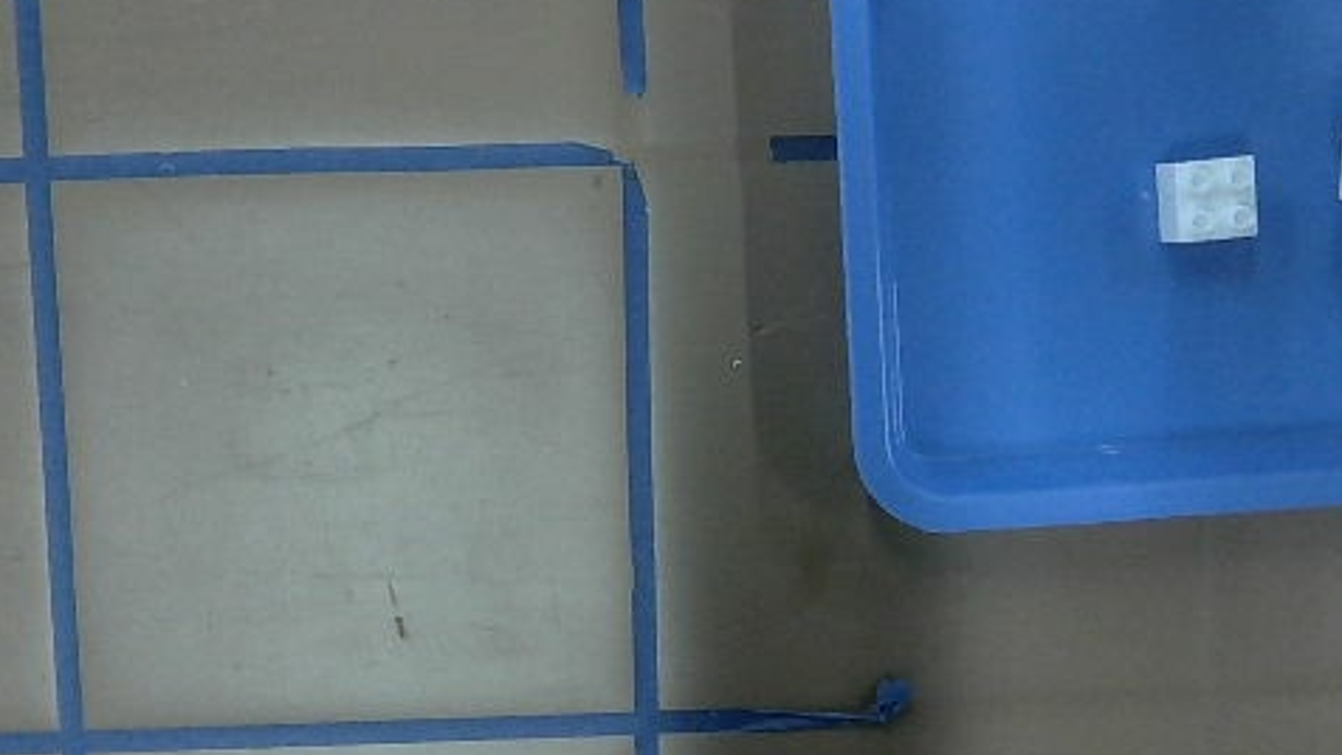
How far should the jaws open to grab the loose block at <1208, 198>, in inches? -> 1.5in
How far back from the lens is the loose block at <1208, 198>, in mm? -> 516mm
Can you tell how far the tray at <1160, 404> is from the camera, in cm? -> 54.4cm
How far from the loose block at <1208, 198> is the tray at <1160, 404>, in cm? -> 8.8cm
